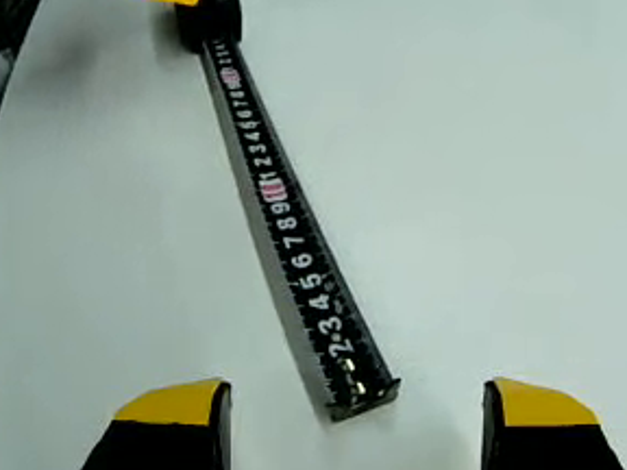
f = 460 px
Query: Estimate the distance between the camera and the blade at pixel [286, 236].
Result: The camera is 7.3 inches from the blade at pixel [286, 236].
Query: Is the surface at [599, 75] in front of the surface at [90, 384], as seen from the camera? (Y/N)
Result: N
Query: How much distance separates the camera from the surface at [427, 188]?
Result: I'd say 8.3 inches.
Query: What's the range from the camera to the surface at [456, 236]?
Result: The camera is 7.7 inches from the surface at [456, 236].
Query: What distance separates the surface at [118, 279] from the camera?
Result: 7.6 inches.
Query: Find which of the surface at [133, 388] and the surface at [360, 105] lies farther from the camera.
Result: the surface at [360, 105]
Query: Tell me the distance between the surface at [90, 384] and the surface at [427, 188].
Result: About 6.8 inches, straight-line.
